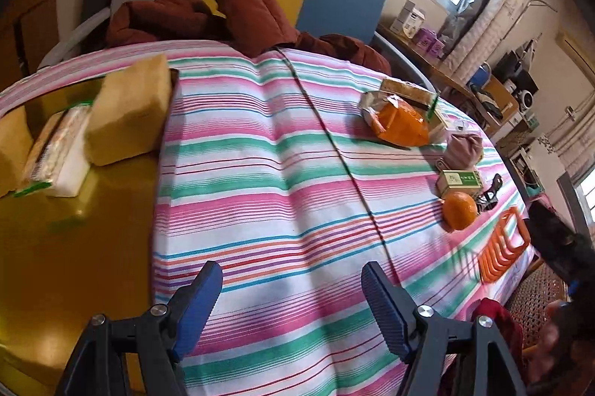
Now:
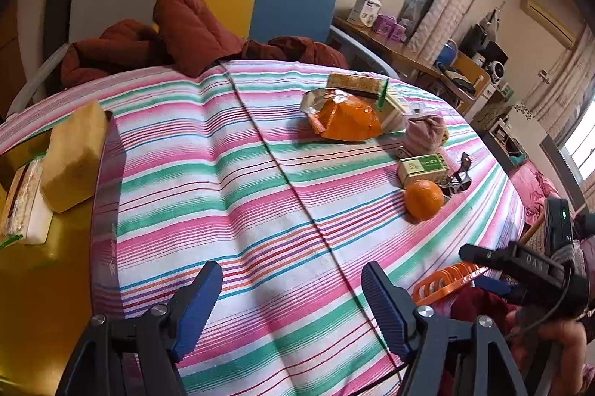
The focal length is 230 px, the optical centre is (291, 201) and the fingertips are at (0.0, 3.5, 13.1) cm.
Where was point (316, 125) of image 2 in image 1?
[376, 125]
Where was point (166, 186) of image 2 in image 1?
[228, 156]
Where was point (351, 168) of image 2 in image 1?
[401, 171]
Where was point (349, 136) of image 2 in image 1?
[401, 141]
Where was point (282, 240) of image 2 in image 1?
[342, 227]
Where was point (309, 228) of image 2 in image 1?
[367, 220]
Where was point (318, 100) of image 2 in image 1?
[377, 102]
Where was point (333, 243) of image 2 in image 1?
[386, 236]
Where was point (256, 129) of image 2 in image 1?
[318, 117]
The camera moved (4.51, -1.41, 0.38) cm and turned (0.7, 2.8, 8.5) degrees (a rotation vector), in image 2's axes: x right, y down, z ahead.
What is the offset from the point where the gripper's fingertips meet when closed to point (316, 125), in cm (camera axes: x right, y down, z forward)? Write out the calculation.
Same point in image 1: (376, 125)
Lens distortion: too large to triangulate
Depth ≈ 24.0 cm
Right of the camera ≈ 2.6 cm
Down from the camera ≈ -8.2 cm
From the fingertips = (right, down, depth) − fingertips = (2.6, -8.2, 24.0) − (0.0, 3.5, 13.1) = (2.6, -11.7, 10.9) cm
Between the fingers? no
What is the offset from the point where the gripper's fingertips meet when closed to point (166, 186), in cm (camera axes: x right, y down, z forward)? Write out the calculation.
Same point in image 1: (228, 156)
Lens distortion: too large to triangulate
Depth ≈ 19.1 cm
Right of the camera ≈ -11.7 cm
Down from the camera ≈ -1.4 cm
From the fingertips = (right, down, depth) − fingertips = (-11.7, -1.4, 19.1) − (0.0, 3.5, 13.1) = (-11.7, -4.9, 6.0) cm
Between the fingers? no
